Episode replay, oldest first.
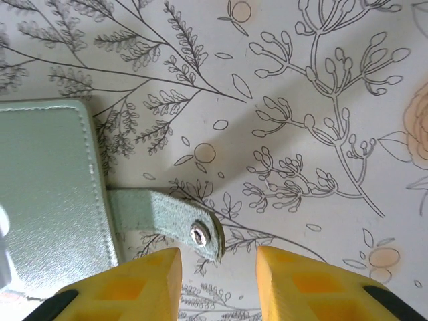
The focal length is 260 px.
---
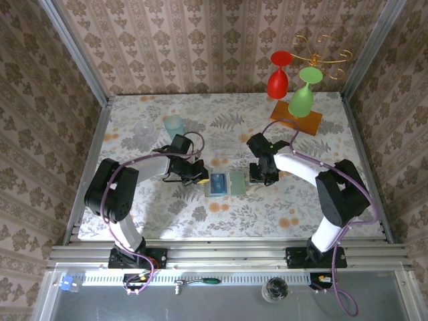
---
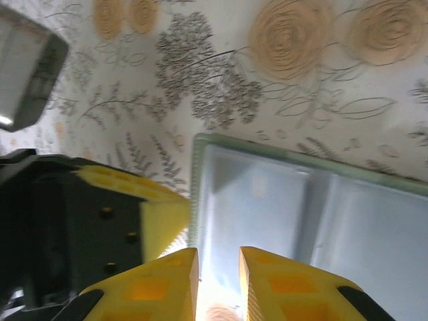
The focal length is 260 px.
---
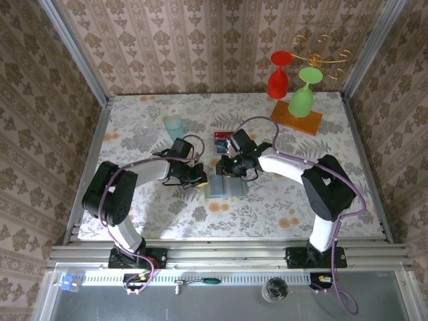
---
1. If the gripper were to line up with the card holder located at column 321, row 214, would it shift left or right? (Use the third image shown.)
Looks like right.
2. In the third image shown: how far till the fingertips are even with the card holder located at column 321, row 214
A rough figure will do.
3 cm in the pointing direction.
